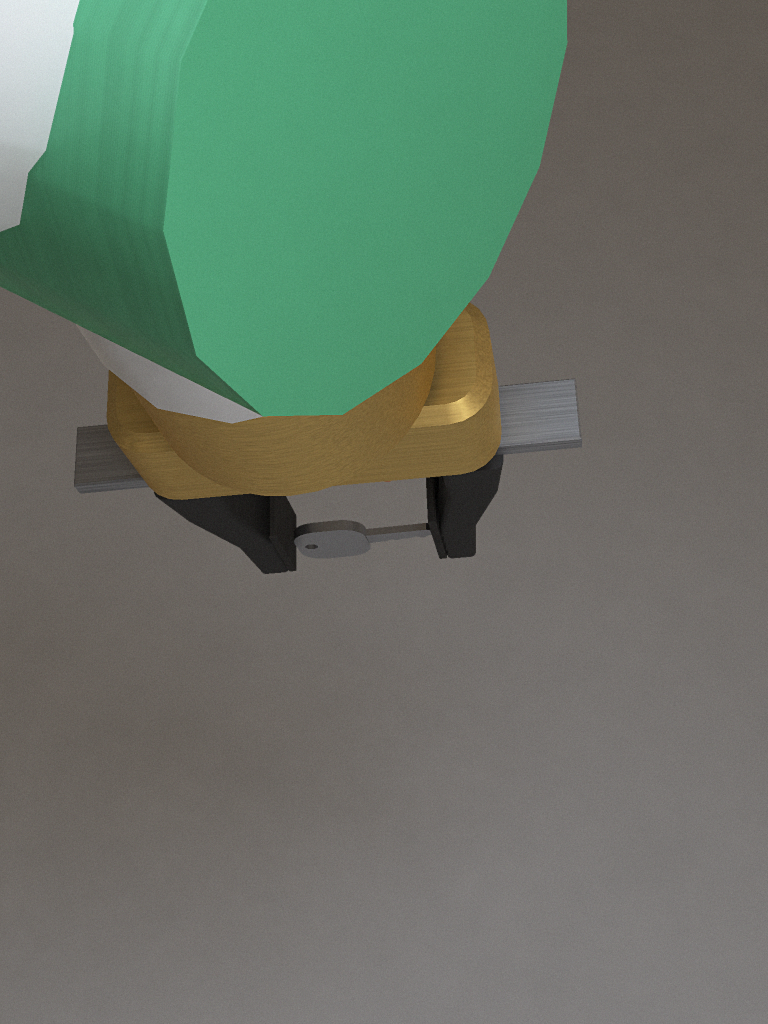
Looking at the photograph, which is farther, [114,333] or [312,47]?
[114,333]

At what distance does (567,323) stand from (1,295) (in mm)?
514

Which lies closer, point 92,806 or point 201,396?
point 201,396

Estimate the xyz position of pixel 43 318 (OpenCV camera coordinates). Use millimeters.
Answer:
(-302, -171, 1275)

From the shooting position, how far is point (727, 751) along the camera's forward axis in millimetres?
886

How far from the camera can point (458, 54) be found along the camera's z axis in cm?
22.1

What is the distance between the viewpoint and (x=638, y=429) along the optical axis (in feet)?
3.843

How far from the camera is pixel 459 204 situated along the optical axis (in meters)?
0.239

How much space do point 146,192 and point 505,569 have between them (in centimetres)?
84.7

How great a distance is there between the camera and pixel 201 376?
21.6 centimetres

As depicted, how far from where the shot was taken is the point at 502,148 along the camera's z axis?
0.243 meters

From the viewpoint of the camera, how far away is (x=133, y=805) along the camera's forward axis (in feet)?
2.728

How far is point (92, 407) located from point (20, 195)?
0.981m

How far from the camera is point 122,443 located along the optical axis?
347mm

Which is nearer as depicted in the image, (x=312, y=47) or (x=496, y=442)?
(x=312, y=47)

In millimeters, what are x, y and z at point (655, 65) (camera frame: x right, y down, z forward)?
(351, -578, 1862)

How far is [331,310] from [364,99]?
0.032m
